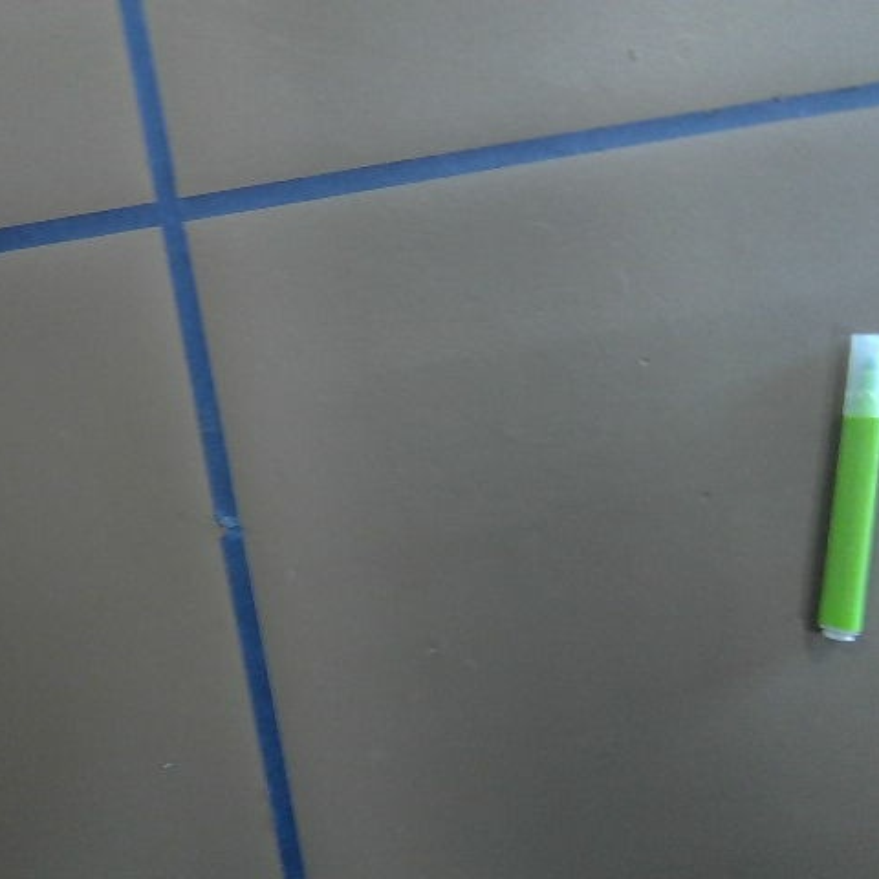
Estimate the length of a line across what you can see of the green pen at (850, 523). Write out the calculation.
Physical size ≈ 13.5 cm
Edge pixels: (837, 639), (873, 336)
Size in pixels = √((873 - 837)² + (639 - 336)²) = 305 px
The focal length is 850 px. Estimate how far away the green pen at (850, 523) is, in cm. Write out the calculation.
Depth = focal length × physical size / size in pixels = 850 × 13.5 / 305 = 37.6 cm
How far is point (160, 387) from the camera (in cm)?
36.1
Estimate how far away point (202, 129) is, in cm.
35.7
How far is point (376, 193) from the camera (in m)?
0.36
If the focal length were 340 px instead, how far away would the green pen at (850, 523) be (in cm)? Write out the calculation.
Depth = focal length × physical size / size in pixels = 340 × 13.5 / 305 = 15.0 cm
